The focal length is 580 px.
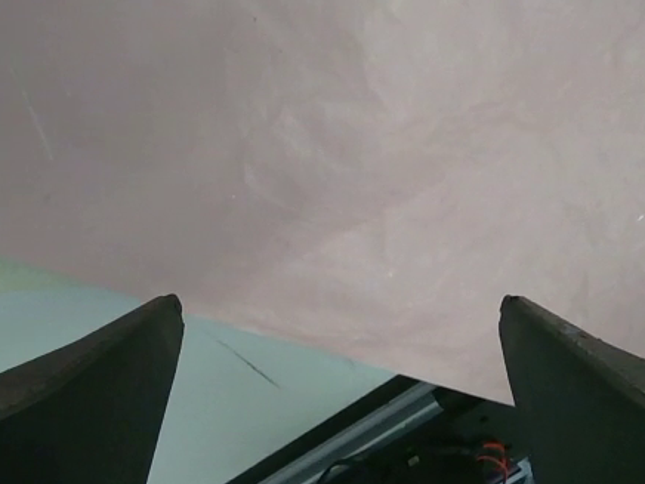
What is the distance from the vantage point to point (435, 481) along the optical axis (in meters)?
0.353

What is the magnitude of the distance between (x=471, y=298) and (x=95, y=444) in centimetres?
24.8

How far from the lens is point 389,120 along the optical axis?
250 mm

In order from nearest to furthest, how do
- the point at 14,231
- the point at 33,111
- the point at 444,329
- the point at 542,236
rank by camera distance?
1. the point at 33,111
2. the point at 14,231
3. the point at 542,236
4. the point at 444,329

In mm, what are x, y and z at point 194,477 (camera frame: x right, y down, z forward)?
(-78, 143, 356)

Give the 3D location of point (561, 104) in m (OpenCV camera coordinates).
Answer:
(0.110, -0.063, 0.261)

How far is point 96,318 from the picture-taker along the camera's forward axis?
0.278m

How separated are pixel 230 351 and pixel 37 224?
0.112 m

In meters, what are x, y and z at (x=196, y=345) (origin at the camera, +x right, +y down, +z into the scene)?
(-0.064, 0.053, 0.299)

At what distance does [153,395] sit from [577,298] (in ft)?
0.895

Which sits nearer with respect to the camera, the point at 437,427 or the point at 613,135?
the point at 613,135

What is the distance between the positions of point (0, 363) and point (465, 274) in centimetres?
23.5

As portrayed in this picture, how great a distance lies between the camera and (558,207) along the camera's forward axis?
29.4 cm

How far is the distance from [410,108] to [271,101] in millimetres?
60

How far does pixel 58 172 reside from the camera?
23.6cm

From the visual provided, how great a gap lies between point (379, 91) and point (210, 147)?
0.243 feet

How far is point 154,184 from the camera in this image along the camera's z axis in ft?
0.809

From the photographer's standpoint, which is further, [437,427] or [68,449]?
[437,427]

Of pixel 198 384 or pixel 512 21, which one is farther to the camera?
pixel 198 384

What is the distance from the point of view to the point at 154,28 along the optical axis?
214mm

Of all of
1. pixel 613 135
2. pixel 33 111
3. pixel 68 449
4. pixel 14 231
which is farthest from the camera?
pixel 613 135

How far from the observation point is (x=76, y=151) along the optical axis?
9.18 inches

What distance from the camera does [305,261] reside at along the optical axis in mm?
283
